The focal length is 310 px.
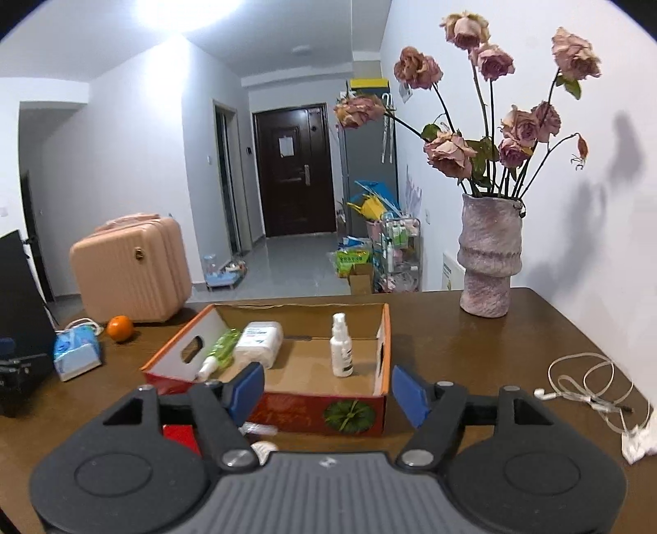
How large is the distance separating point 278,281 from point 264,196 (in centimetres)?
218.7

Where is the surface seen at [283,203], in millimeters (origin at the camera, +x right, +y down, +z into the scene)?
(-734, -1463, 4612)

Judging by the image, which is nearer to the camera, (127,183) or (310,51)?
(127,183)

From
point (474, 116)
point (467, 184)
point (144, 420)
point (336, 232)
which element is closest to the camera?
point (144, 420)

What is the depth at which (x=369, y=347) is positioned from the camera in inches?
19.45

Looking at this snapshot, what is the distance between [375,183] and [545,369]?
2.413 meters

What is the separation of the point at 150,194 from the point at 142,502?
3.147m

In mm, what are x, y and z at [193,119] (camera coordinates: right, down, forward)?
(-1350, -1744, 2430)

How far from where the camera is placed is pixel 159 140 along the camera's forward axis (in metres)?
2.274

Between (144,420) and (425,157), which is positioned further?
(425,157)

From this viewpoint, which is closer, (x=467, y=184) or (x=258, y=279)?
(x=467, y=184)

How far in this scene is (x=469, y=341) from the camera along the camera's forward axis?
48.2cm

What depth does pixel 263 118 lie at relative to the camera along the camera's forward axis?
4079 millimetres

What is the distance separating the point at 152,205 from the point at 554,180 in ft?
10.060

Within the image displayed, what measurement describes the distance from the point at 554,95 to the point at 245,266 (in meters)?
3.232

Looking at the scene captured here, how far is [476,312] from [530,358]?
161 millimetres

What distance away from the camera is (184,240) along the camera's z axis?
2672 mm

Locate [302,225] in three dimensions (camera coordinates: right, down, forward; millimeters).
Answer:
(-442, -1120, 4754)

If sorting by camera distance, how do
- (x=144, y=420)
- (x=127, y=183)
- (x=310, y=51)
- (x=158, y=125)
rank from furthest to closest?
(x=310, y=51)
(x=127, y=183)
(x=158, y=125)
(x=144, y=420)

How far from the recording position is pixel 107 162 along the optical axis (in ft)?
7.635

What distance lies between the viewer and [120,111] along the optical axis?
6.968 feet

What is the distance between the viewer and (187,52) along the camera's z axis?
205.9 cm

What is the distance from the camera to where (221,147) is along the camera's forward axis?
10.812 feet
